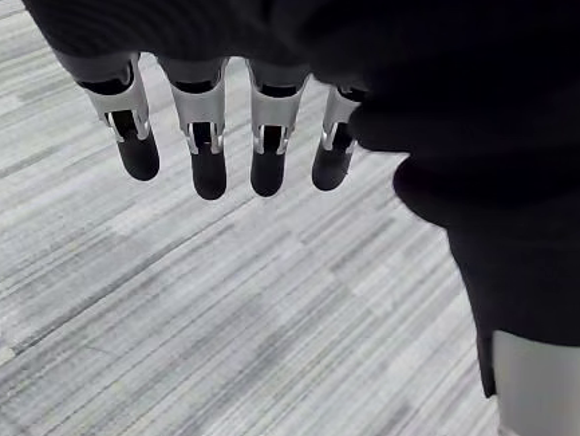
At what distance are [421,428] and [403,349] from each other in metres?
0.117

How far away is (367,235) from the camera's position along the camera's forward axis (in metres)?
0.751

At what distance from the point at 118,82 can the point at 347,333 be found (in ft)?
1.989

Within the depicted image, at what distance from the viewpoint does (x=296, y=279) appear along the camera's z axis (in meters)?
0.679

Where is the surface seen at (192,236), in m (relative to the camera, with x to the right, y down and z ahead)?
(-0.167, 0.033, 0.684)

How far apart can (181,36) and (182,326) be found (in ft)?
1.925

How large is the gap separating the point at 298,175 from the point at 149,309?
0.369 meters

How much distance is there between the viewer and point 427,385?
0.626 metres

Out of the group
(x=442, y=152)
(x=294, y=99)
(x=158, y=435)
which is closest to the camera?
(x=442, y=152)

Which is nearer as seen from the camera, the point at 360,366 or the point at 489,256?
the point at 489,256

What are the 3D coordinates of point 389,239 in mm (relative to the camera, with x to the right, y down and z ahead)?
(184, 41, 755)

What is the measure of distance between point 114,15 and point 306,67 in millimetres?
36

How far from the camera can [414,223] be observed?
0.785 m

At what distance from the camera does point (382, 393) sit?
0.606m

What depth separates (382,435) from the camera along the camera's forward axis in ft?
1.889

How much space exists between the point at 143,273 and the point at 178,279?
55 millimetres

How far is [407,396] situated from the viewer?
61.2 centimetres

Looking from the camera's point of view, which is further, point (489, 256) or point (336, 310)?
point (336, 310)

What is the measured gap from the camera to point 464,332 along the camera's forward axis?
68.5cm

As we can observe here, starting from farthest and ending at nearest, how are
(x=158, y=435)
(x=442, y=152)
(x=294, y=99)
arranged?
(x=158, y=435)
(x=294, y=99)
(x=442, y=152)

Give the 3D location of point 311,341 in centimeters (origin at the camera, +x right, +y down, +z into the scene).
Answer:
(3.3, 19.6, 62.9)

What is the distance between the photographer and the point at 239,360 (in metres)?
0.594

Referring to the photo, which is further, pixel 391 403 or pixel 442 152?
pixel 391 403
